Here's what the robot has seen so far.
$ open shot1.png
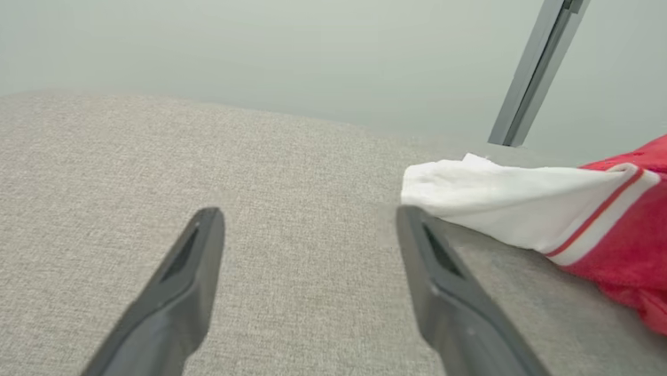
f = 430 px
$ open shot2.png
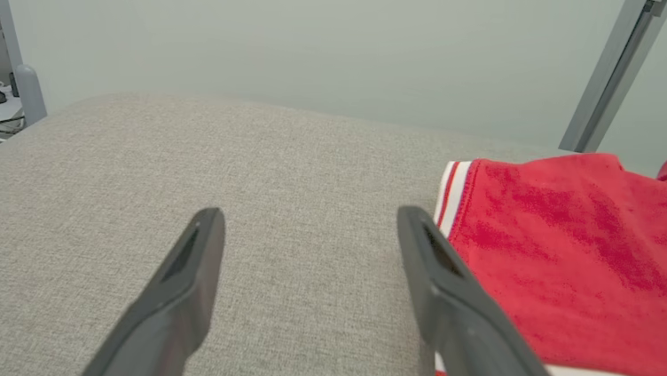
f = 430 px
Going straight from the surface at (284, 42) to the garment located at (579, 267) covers fifty-nine centimetres.
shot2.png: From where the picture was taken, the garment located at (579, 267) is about twenty-two centimetres away.
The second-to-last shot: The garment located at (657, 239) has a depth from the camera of twenty-four centimetres.
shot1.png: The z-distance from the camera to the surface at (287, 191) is thirty-one centimetres.
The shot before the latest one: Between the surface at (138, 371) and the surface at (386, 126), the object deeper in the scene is the surface at (386, 126).
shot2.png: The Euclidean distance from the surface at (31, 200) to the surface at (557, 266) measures thirty-two centimetres.
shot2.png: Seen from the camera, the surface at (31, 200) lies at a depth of twenty-eight centimetres.
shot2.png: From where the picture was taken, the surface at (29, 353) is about nineteen centimetres away.
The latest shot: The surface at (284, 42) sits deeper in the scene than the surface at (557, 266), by forty-eight centimetres.
